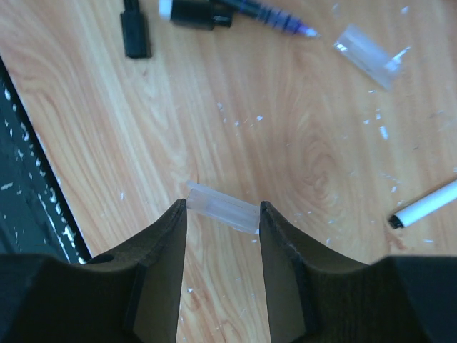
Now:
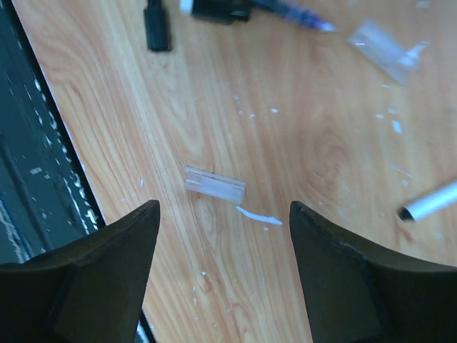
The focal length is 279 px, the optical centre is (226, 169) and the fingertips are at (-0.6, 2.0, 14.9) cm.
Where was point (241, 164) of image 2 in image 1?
[226, 174]
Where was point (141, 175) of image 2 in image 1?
[122, 188]
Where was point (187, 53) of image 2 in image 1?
[167, 60]
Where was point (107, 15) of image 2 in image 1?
[82, 19]
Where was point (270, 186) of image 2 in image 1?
[257, 195]
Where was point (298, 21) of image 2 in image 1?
[282, 26]
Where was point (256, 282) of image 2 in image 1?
[246, 297]
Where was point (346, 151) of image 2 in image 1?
[334, 159]
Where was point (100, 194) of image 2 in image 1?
[77, 209]
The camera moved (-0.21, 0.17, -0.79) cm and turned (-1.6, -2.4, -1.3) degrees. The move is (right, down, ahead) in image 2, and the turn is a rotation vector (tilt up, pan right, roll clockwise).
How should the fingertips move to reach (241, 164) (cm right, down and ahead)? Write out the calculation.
Same point in image 1: (226, 174)
Lens distortion: small
With the camera's turn undone = (226, 174) rotated by (1.6, 2.4, 1.3) degrees = (238, 166)
Shift in x = 238 − 241 = -3 px, too small to triangulate
Depth ≈ 18.8 cm
Right of the camera = (x − centre x) × depth / focal length = (241 − 226) × 18.8 / 279 = 1.0 cm
Down from the camera = (y − centre y) × depth / focal length = (164 − 169) × 18.8 / 279 = -0.3 cm
From the fingertips = (right, down, depth) − fingertips = (1.0, -0.3, 18.8) − (-0.6, 2.0, 14.9) = (1.6, -2.3, 3.9) cm
Between the fingers? no
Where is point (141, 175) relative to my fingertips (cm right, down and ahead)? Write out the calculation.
Same point in image 1: (122, 188)
Lens distortion: small
With the camera's turn undone = (122, 188) rotated by (1.6, 2.4, 1.3) degrees = (135, 178)
Shift in x = 135 − 141 = -6 px, too small to triangulate
Depth ≈ 19.4 cm
Right of the camera = (x − centre x) × depth / focal length = (141 − 226) × 19.4 / 279 = -5.9 cm
Down from the camera = (y − centre y) × depth / focal length = (175 − 169) × 19.4 / 279 = 0.4 cm
From the fingertips = (right, down, depth) − fingertips = (-5.9, 0.4, 19.4) − (-0.6, 2.0, 14.9) = (-5.3, -1.6, 4.5) cm
Between the fingers? no
